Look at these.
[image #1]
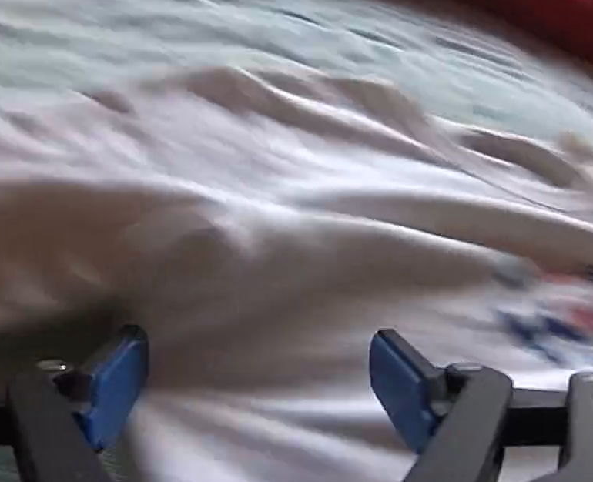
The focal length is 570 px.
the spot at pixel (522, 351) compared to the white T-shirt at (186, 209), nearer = The white T-shirt at (186, 209)
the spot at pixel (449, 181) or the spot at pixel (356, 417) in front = The spot at pixel (356, 417)
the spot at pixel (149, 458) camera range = 13 cm
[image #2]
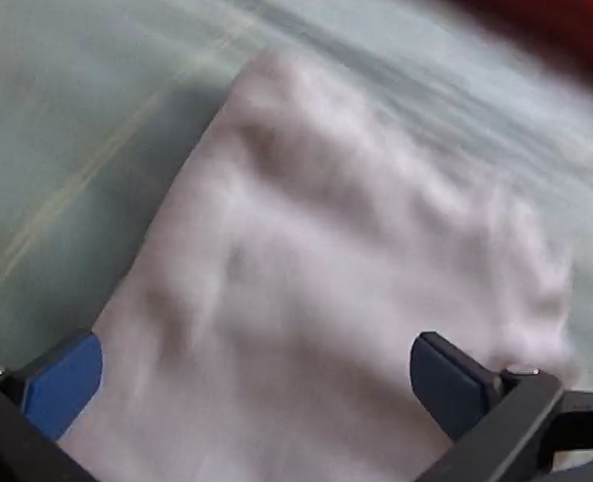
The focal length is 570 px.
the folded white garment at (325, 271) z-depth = 24 cm
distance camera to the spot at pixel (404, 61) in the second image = 47 cm
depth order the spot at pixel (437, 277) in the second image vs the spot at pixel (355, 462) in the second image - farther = The spot at pixel (437, 277) in the second image
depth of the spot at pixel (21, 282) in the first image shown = 14 cm
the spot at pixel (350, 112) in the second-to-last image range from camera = 29 cm
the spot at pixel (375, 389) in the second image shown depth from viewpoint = 21 cm
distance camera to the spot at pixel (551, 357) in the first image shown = 21 cm
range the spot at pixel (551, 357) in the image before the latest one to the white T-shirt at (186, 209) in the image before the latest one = 15 cm
